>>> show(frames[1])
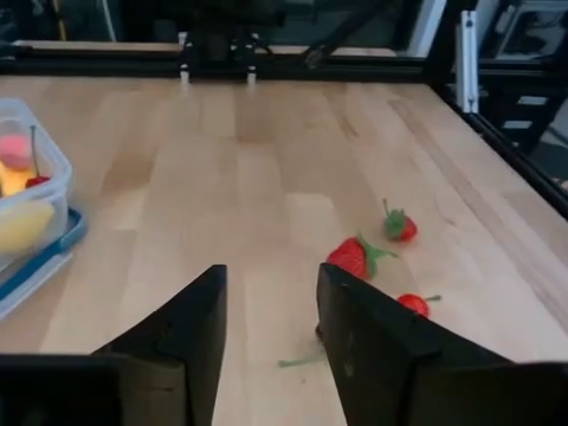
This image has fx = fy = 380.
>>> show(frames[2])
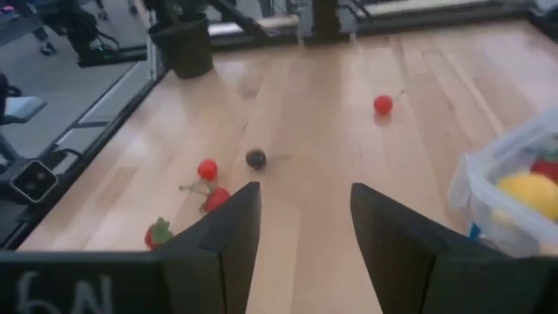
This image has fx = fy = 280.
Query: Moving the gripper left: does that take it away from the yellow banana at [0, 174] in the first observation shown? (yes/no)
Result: No
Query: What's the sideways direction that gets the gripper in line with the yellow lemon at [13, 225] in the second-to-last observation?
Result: Left
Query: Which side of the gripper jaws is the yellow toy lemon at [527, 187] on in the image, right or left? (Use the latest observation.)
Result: Right
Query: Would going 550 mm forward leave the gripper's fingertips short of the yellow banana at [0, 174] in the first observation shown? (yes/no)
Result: No
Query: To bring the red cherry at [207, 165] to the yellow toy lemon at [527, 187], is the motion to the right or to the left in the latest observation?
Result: Right
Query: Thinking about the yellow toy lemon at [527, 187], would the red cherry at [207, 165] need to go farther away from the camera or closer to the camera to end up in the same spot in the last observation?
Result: Closer
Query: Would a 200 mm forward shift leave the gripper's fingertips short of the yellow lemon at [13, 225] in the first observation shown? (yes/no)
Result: No
